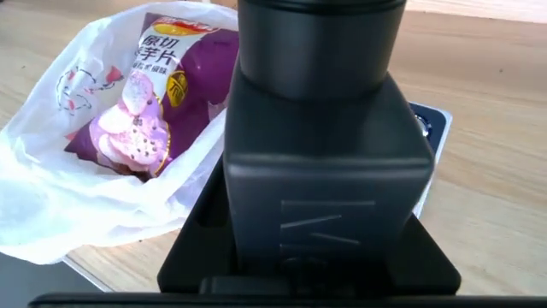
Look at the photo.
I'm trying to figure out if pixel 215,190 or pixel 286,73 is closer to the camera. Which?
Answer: pixel 286,73
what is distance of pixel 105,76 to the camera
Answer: 330 mm
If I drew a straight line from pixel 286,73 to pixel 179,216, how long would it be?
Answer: 221 mm
